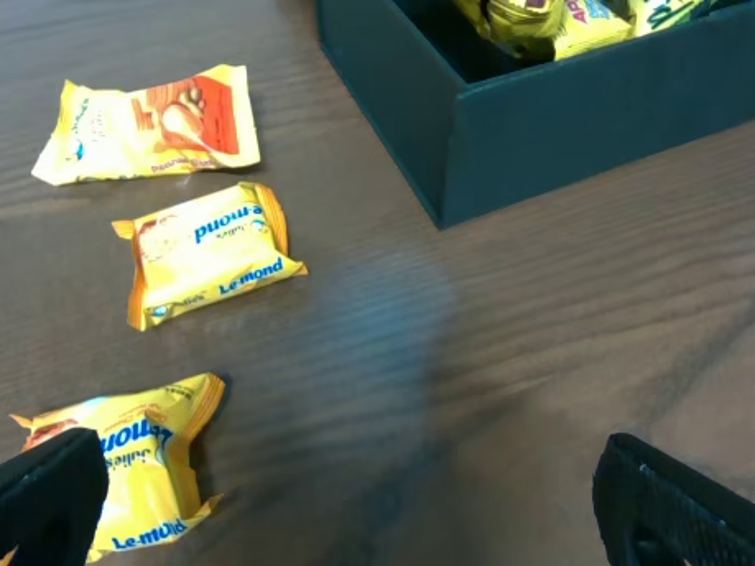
Question: What forward distance along the gripper's axis separates the fingertips from the box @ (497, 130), in cm? A rough figure will do.
Answer: 15cm.

Question: Does the end effector need a leftward or rightward shift to align with the yellow packet @ (171, 129)?
Answer: Left.

Question: Would the tool's pointing direction hit within 4.5cm of the box?
Answer: No.

